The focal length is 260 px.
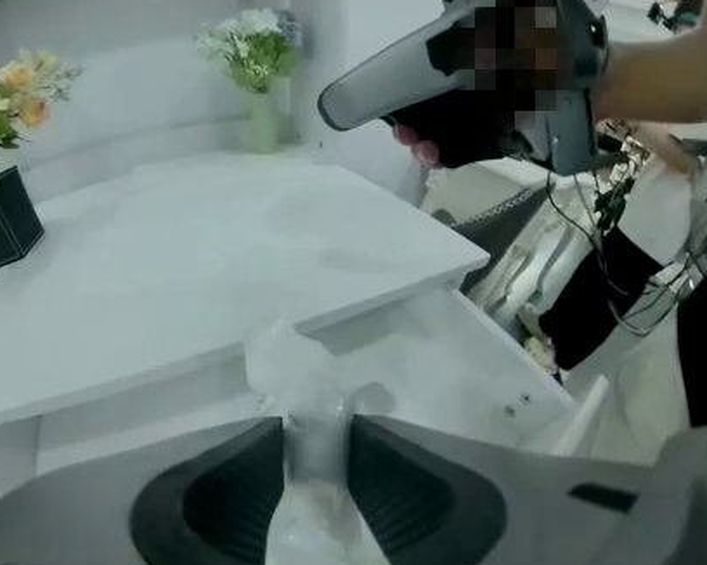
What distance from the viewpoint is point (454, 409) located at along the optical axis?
0.284 meters

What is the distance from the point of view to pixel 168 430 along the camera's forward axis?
20.6 centimetres

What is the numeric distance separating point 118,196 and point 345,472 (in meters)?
0.547

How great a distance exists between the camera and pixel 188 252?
0.242 meters

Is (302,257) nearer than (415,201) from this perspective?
Yes

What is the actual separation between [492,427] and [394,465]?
0.908 feet

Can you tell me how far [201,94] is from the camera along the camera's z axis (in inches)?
18.38

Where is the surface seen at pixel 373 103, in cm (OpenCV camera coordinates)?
(1.2, -8.6, 11.2)

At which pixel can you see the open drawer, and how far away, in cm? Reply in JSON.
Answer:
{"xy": [444, 347], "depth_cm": 34.7}

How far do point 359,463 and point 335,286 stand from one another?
154 millimetres

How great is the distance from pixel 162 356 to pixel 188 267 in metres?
0.105

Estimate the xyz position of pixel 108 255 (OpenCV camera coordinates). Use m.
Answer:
(-0.282, -0.033, 0.223)

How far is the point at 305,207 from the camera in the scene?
0.348 m

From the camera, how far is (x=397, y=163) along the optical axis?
87.9cm

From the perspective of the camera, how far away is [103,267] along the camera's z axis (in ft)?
0.677

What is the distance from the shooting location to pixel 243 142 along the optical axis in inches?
22.77

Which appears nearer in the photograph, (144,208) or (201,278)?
(201,278)

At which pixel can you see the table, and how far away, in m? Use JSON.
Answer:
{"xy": [153, 274], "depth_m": 0.210}

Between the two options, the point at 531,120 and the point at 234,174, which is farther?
the point at 234,174
